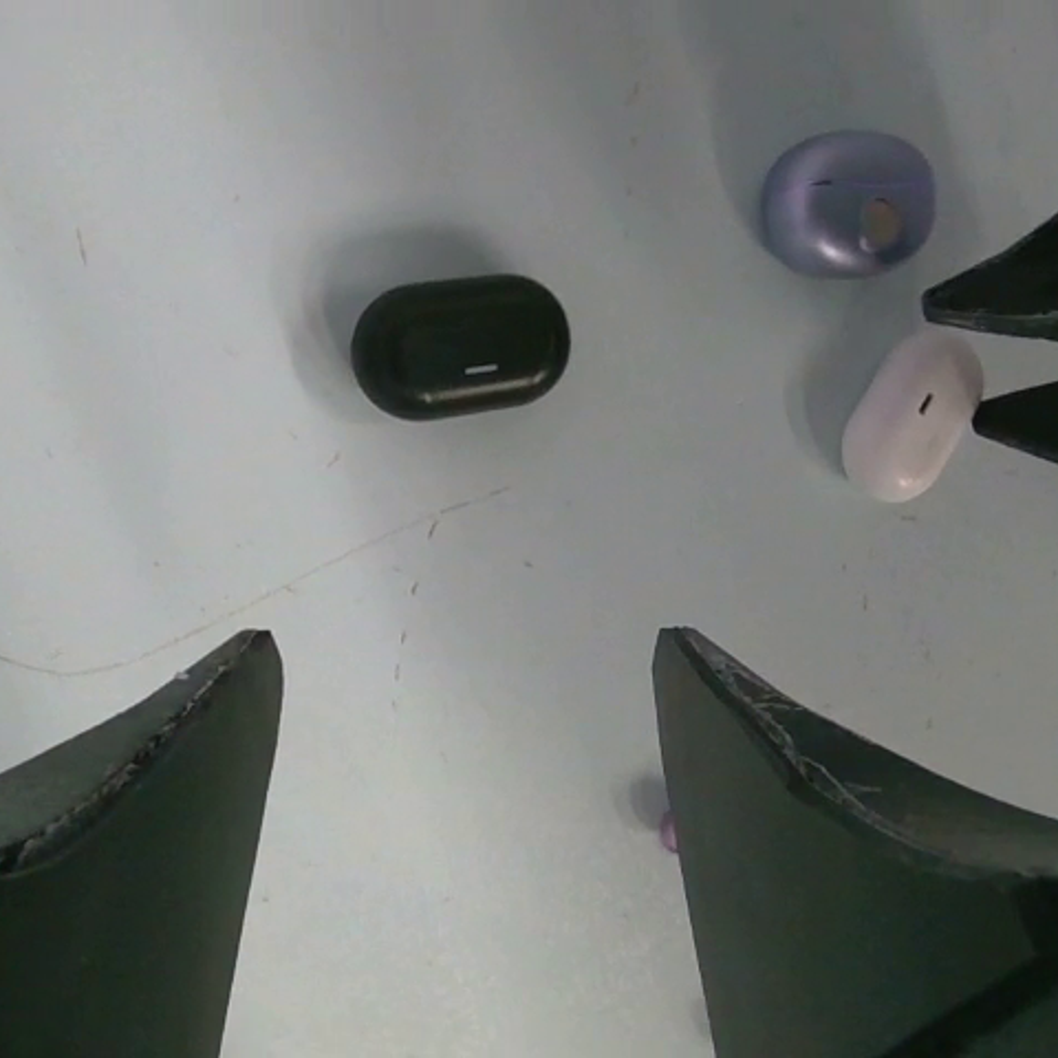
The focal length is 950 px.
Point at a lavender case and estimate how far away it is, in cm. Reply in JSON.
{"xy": [849, 203], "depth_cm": 31.3}
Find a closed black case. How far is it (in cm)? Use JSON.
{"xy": [461, 344], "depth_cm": 27.4}
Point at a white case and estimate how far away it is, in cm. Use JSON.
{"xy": [911, 411], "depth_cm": 33.3}
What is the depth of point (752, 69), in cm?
32.5
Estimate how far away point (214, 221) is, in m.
0.269
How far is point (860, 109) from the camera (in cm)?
34.2
